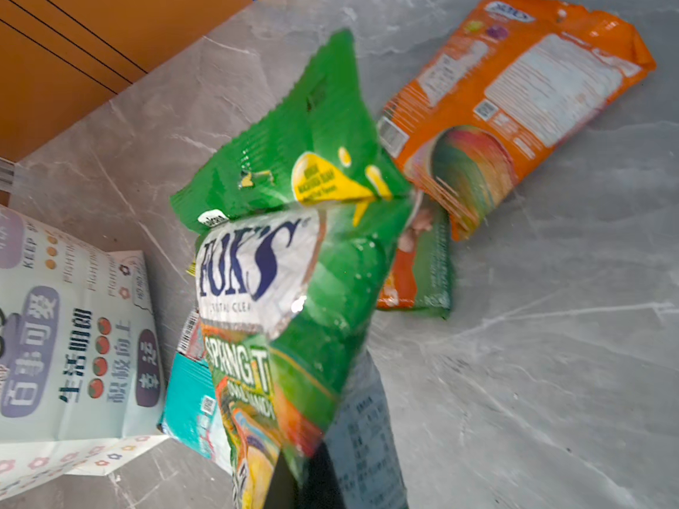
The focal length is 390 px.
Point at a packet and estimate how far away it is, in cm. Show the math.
Location: (536, 62)
Endpoints: (455, 33), (556, 146)
Span in the image = √((556 - 455)² + (146 - 33)²) = 152 px
Physical span ≈ 11.2 cm
Distance = focal length × physical span / span in the image = 390 × 11.2 / 152 = 28.7 cm
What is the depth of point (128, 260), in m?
0.423
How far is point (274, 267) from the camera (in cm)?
8.5
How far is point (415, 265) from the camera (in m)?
0.287
